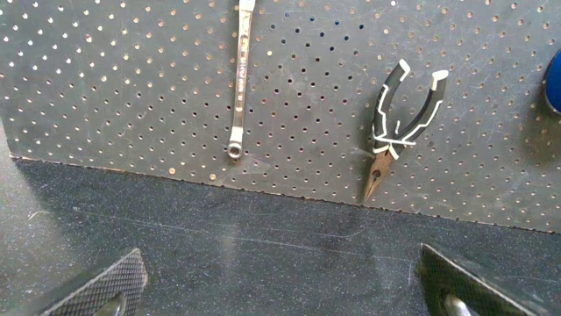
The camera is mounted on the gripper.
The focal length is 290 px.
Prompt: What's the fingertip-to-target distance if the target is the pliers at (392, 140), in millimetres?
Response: That's about 246 millimetres.

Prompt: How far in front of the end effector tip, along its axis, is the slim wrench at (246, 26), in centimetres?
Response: That'd be 23.9 centimetres.

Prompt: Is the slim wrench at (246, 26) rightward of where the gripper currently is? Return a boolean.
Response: False

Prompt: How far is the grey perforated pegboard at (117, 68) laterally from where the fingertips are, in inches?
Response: For the grey perforated pegboard at (117, 68): 7.6 inches left.

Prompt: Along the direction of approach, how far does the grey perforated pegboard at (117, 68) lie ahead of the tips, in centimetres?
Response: 24.7 centimetres or so.

